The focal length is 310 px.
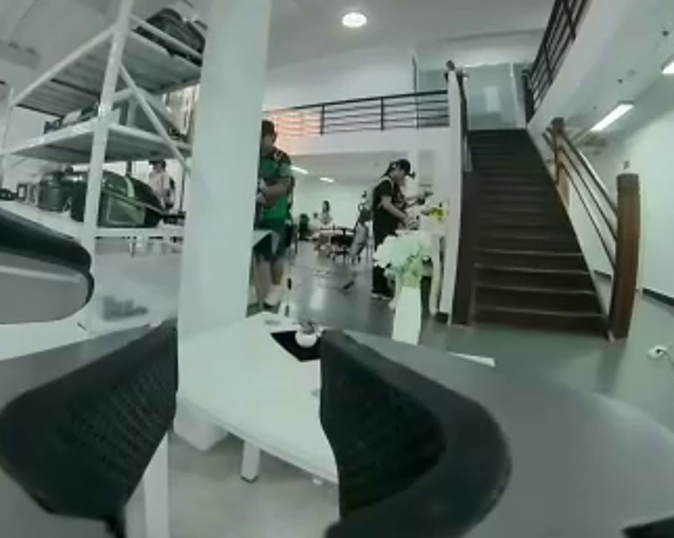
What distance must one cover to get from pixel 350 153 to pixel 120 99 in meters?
6.02

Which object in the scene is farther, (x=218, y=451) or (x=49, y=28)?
(x=49, y=28)

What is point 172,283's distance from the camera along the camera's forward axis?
1.44 meters

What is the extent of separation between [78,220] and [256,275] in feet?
5.88

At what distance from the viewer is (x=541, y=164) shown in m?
4.37

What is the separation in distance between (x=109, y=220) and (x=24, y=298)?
125.9 cm

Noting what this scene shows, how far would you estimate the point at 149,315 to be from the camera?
1.37 metres

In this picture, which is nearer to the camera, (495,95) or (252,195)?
(252,195)

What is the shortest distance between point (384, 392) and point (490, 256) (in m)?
3.65

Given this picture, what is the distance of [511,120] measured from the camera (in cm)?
548.7

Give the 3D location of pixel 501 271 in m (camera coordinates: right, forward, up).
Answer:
(1.625, 3.196, -0.075)

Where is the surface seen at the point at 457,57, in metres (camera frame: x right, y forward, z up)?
(2.738, 5.652, 4.113)

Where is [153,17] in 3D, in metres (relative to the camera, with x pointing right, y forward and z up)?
(-0.825, 1.003, 1.166)

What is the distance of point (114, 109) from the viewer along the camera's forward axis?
3.588 ft

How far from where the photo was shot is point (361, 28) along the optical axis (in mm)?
5595

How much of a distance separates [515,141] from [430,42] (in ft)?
9.39

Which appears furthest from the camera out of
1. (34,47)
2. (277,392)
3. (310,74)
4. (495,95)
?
(310,74)

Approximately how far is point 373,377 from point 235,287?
4.724 ft

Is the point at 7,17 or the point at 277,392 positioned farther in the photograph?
the point at 7,17

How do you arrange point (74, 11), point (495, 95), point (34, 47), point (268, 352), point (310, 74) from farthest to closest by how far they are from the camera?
point (310, 74) → point (495, 95) → point (34, 47) → point (74, 11) → point (268, 352)

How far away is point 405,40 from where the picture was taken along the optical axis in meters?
5.68

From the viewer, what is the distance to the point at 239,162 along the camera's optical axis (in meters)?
1.31

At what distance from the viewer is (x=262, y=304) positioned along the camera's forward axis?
2.94m
